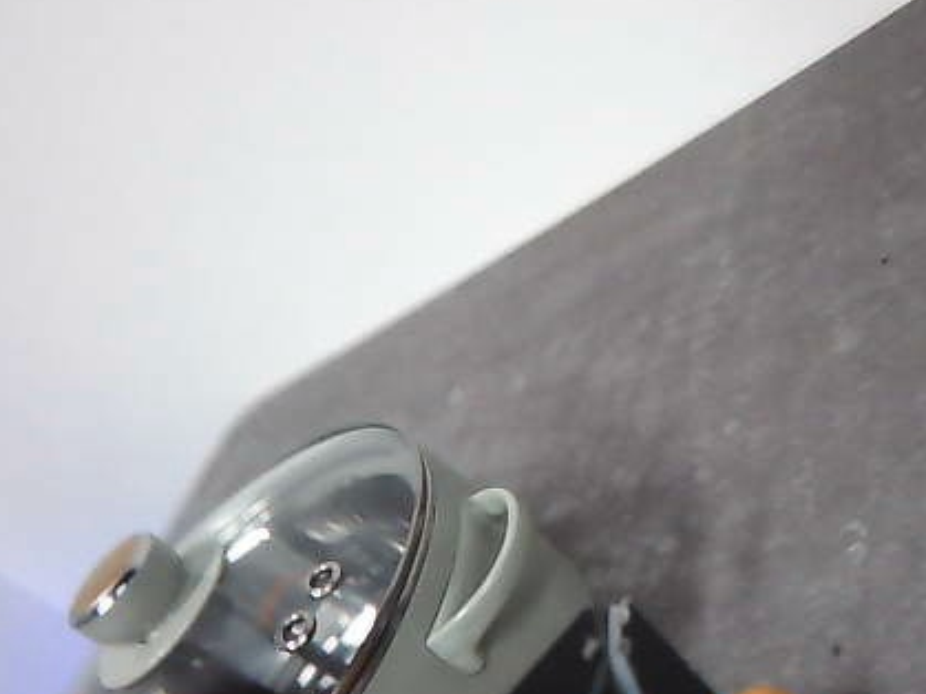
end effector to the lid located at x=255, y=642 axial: 30.5 cm
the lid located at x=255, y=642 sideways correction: left by 17.3 cm
